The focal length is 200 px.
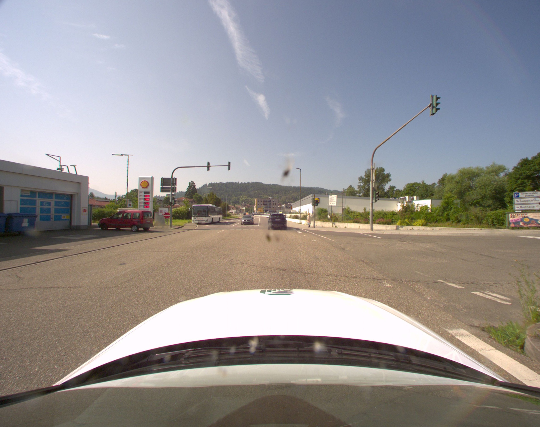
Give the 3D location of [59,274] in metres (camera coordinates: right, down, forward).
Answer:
(-5.65, 1.60, 5.33)

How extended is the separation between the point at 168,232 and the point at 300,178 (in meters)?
19.0

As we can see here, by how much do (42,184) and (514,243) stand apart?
2664cm

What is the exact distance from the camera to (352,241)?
11092 millimetres

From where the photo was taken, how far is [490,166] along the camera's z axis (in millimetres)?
53202

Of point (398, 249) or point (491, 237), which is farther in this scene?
point (491, 237)

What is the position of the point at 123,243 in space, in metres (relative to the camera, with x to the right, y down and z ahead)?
(-8.16, 1.67, 10.97)

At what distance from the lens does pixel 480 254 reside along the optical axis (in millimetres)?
6836

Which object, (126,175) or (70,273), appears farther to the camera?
(126,175)

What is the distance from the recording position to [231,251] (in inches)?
331

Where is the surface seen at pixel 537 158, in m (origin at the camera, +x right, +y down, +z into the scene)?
(51.60, -10.29, 39.59)

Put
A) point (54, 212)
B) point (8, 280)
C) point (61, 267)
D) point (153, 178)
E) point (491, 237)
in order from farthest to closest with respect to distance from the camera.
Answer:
point (153, 178) > point (54, 212) > point (491, 237) > point (61, 267) > point (8, 280)

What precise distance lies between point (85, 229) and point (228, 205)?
58074mm

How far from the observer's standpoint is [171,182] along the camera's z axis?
21.1 metres

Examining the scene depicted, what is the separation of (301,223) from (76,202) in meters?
24.0

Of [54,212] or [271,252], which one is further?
[54,212]

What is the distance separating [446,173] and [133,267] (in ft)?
299

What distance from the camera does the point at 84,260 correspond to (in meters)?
6.94

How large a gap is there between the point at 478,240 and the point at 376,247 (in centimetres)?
510

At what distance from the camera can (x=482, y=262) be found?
19.3 feet

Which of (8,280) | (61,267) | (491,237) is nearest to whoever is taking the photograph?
(8,280)

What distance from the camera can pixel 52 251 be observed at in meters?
8.48

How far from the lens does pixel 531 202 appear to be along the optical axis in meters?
43.6
